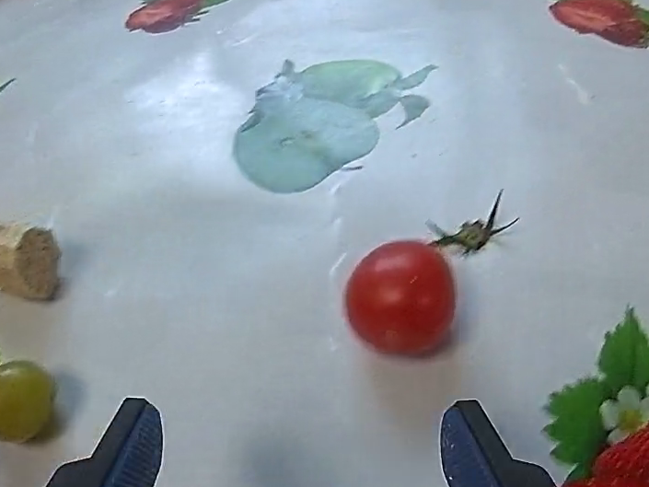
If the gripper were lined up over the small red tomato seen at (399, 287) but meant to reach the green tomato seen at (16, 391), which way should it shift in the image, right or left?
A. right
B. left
B
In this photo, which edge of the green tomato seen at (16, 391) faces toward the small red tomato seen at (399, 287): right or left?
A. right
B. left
A
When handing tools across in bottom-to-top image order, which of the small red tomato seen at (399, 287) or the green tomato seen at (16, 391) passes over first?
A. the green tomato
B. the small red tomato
A
